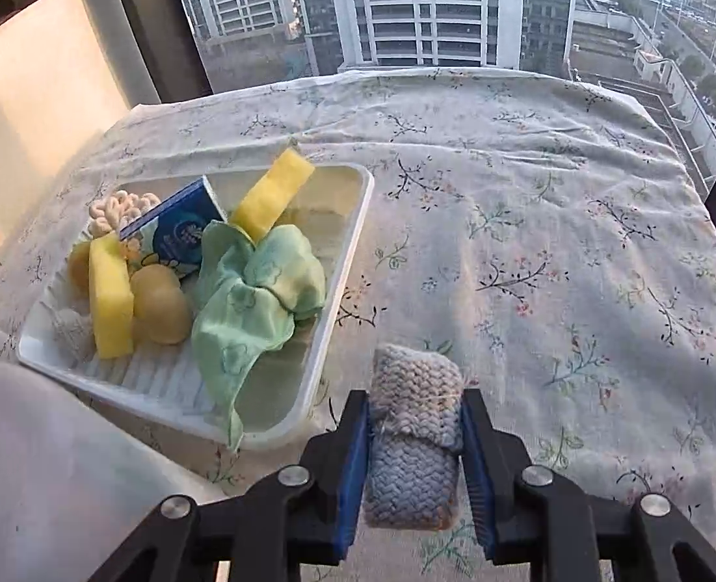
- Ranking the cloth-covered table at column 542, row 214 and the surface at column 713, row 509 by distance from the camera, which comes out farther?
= cloth-covered table at column 542, row 214
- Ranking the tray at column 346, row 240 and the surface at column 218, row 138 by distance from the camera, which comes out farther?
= surface at column 218, row 138
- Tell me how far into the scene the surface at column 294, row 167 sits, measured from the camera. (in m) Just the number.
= 0.256
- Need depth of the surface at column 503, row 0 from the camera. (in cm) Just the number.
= 54.2
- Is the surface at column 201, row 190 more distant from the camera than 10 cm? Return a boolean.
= True
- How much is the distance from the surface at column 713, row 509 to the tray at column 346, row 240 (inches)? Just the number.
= 10.2
